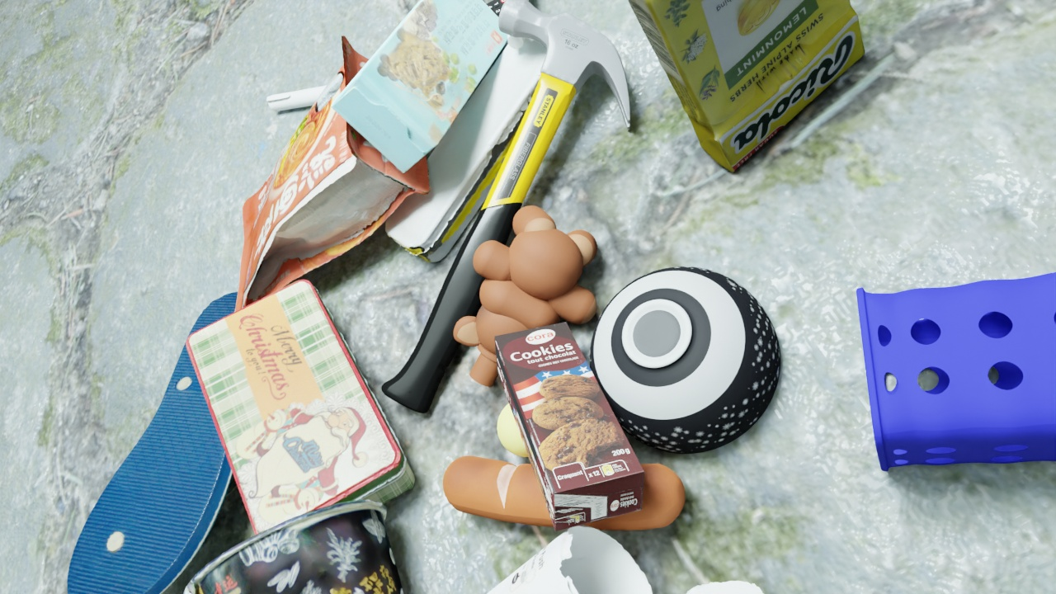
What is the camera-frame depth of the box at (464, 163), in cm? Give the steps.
Opposite edges: (542, 43), (409, 252)
True size across the line of sight ~ 20.5 cm
Size in the image = sqrt((542 - 409)**2 + (252 - 43)**2) = 248 px
Focal length ~ 760 px
Depth = focal length * true size / size in the image = 760 * 20.5 / 248 = 62.8 cm
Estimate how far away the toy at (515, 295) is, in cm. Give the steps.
Opposite edges: (589, 232), (475, 381)
True size across the line of sight ~ 13.4 cm
Size in the image = sqrt((589 - 475)**2 + (381 - 232)**2) = 188 px
Depth = focal length * true size / size in the image = 760 * 13.4 / 188 = 54.2 cm
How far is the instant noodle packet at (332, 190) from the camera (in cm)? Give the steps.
Opposite edges: (345, 37), (236, 309)
True size across the line of sight ~ 26.2 cm
Size in the image = sqrt((345 - 236)**2 + (309 - 37)**2) = 293 px
Depth = focal length * true size / size in the image = 760 * 26.2 / 293 = 68.0 cm
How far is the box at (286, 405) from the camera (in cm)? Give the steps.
Opposite edges: (291, 283), (379, 502)
True size across the line of sight ~ 18.2 cm
Size in the image = sqrt((379 - 291)**2 + (502 - 283)**2) = 236 px
Depth = focal length * true size / size in the image = 760 * 18.2 / 236 = 58.6 cm
